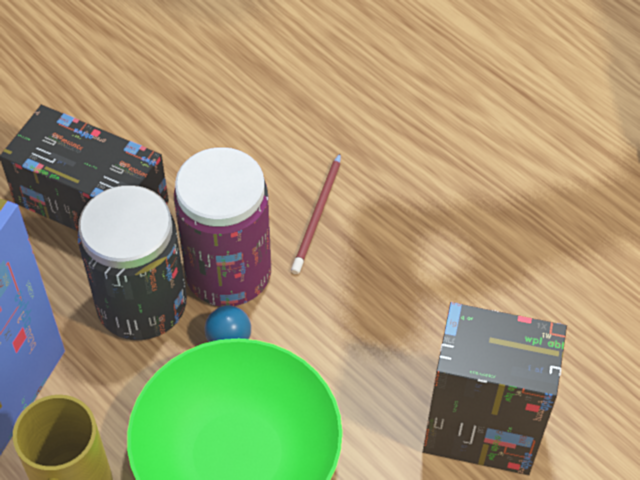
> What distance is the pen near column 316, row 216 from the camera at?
about 1262 mm
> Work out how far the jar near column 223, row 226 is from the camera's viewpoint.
about 1105 mm
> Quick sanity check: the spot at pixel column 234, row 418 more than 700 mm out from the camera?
yes
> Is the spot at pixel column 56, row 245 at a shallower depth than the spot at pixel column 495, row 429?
no
